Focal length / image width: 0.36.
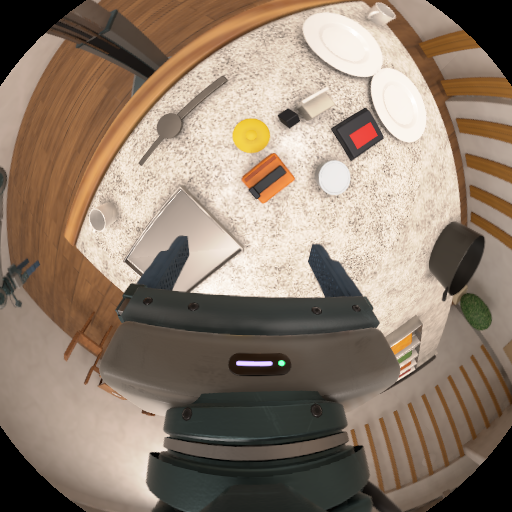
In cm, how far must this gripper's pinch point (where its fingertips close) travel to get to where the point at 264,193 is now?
30.0

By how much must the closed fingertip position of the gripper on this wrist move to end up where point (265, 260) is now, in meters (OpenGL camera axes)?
(0.035, -0.020, -0.423)

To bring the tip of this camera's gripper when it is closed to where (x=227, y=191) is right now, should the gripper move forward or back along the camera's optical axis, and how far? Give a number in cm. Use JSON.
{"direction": "forward", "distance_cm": 30.8}

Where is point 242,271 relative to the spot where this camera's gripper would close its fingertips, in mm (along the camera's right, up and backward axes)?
(-39, -57, -441)

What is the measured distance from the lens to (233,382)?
0.043 meters

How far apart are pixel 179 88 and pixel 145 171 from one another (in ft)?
0.828

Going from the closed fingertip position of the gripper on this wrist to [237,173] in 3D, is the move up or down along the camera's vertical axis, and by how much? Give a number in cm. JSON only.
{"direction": "up", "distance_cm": 20.9}

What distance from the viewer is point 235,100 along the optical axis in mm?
346

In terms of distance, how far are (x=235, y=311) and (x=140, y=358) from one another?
0.039 m

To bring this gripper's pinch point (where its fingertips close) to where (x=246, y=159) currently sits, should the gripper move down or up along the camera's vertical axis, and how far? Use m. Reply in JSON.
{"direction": "up", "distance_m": 0.241}

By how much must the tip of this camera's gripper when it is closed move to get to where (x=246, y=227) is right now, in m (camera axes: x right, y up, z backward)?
(-0.022, 0.076, -0.364)

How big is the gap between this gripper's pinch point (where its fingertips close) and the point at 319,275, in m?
0.064

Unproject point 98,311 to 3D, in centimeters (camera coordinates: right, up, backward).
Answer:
(-236.6, -83.4, -198.2)

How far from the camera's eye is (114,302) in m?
1.872

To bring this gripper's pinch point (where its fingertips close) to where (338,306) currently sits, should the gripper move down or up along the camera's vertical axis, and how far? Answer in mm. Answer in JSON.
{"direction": "down", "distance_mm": 29}

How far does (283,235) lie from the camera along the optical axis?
0.545 meters

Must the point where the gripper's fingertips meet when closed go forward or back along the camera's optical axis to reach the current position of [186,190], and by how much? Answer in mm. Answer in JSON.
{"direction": "forward", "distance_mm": 283}

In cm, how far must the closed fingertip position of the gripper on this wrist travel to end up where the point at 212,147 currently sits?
38.0

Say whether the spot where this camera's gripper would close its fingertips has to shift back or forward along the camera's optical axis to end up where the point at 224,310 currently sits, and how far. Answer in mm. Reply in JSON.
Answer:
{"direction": "back", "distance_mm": 95}

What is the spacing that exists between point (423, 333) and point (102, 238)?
7.318ft
